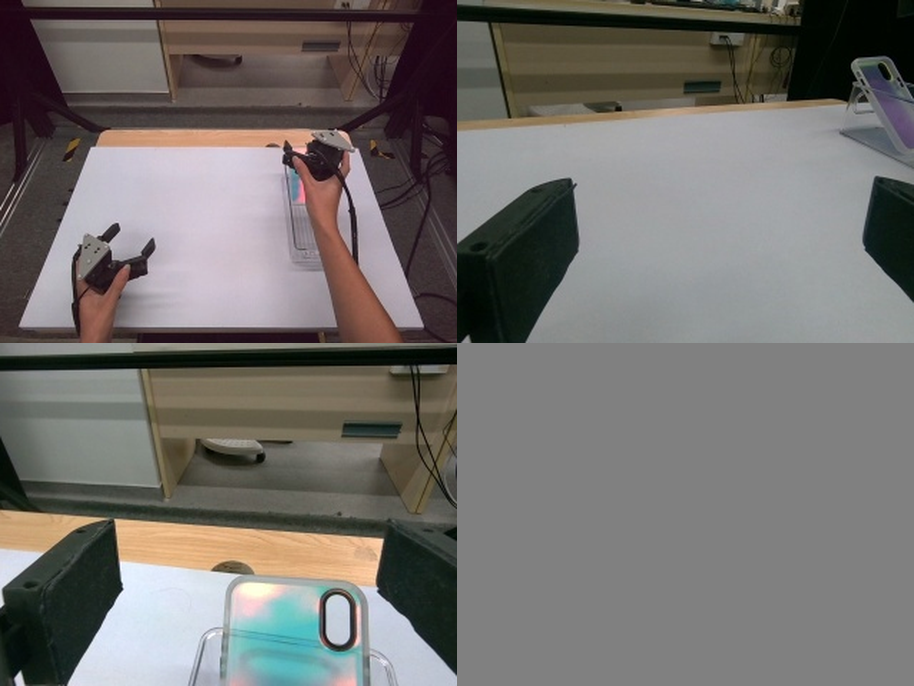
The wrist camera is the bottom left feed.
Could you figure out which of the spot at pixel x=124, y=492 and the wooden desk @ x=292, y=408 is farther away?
the spot at pixel x=124, y=492
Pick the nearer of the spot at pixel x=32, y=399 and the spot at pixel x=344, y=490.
the spot at pixel x=32, y=399
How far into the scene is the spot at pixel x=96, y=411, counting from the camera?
4.4 feet
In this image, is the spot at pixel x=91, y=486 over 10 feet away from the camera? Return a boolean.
false
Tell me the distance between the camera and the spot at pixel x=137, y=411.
4.3 feet
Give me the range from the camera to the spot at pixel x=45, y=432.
4.8 feet
